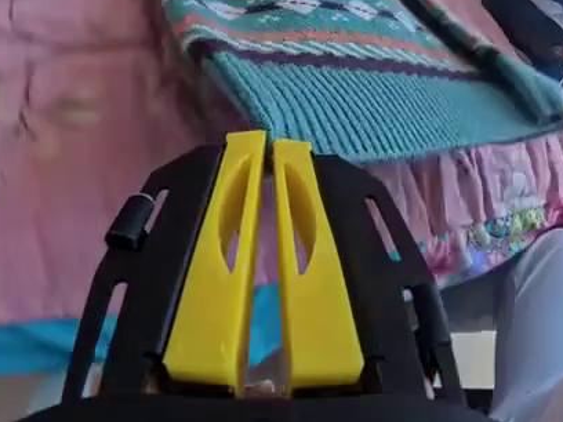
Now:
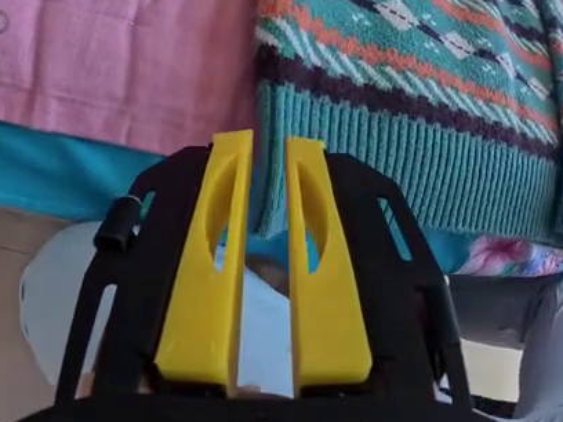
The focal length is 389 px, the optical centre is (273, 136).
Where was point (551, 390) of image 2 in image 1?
[524, 371]
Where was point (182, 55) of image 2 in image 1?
[81, 235]
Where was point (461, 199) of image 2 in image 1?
hidden
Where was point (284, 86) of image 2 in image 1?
hidden
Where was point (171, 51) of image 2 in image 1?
[71, 235]
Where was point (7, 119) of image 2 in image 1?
out of view
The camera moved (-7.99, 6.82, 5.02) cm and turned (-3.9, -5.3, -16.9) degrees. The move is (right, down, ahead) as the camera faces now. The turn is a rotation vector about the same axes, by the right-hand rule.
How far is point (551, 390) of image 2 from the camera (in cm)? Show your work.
Match in image 1: (524, 371)
Lens distortion: too large to triangulate
Estimated depth ≈ 34.5 cm
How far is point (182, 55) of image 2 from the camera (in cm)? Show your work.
Match in image 1: (81, 235)
Lens distortion: too large to triangulate
Estimated depth ≈ 24.9 cm
